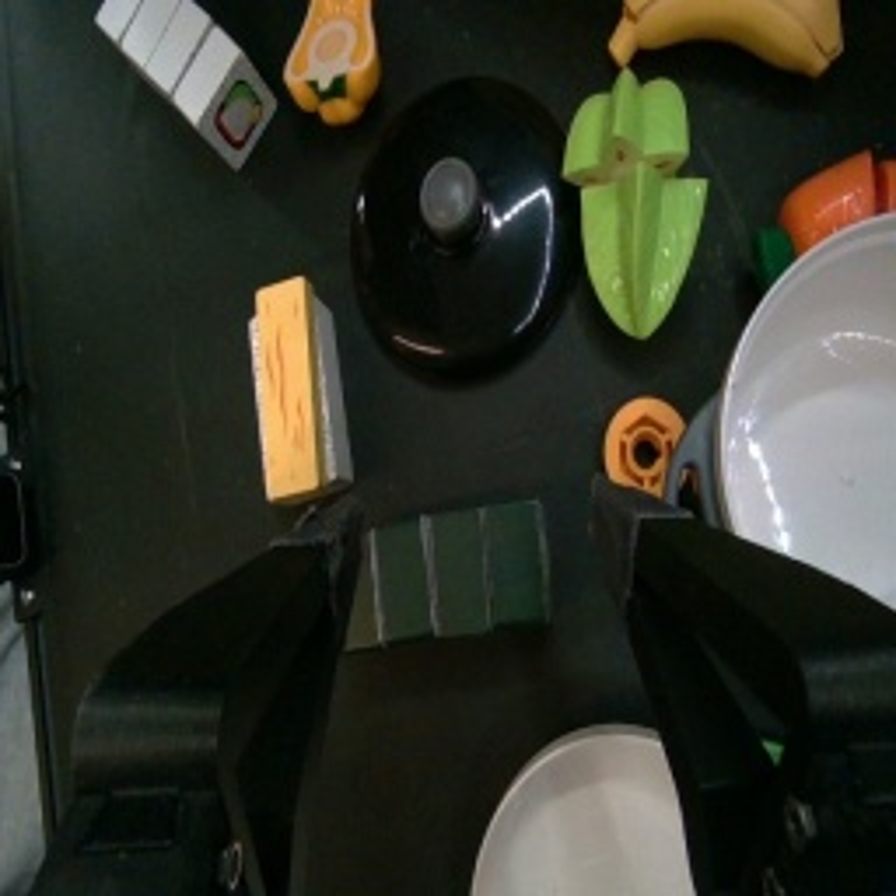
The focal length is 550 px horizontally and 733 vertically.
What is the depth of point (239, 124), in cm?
30.7
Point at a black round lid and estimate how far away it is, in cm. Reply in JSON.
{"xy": [463, 225], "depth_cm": 24.9}
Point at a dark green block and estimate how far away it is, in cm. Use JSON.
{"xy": [456, 540], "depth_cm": 22.4}
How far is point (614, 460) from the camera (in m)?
0.237
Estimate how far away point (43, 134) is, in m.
0.374
